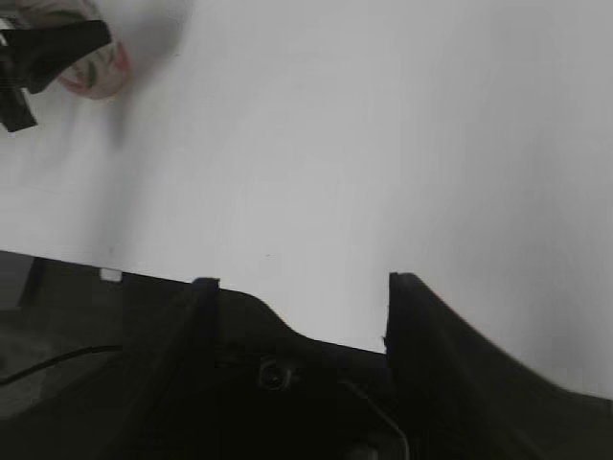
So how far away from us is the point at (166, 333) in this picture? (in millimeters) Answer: 89 mm
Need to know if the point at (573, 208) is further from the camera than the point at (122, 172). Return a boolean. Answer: False
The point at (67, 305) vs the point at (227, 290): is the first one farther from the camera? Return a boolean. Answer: True
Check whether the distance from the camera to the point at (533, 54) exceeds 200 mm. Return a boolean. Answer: True
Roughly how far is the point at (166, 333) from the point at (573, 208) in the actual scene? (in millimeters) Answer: 327 mm
